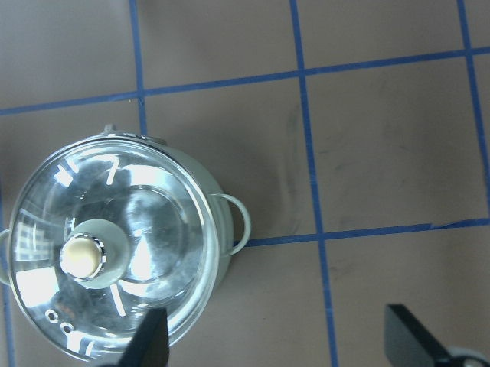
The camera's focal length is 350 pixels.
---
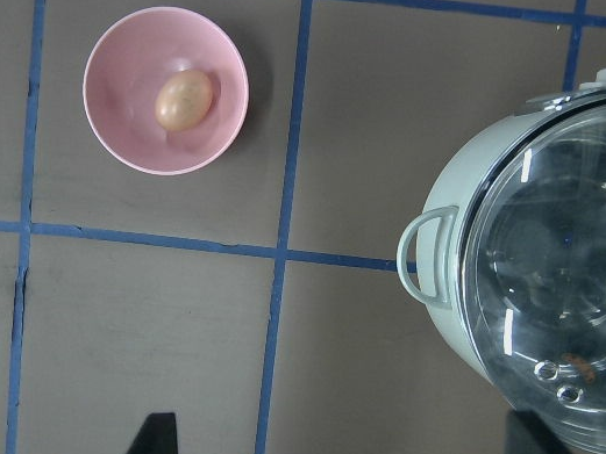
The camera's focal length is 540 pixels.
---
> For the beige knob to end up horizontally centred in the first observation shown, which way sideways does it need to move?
right
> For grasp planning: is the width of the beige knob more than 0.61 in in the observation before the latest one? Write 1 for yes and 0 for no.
1
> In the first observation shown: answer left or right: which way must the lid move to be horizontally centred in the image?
right
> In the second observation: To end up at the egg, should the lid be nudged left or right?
left
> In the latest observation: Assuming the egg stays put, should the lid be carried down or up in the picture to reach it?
up
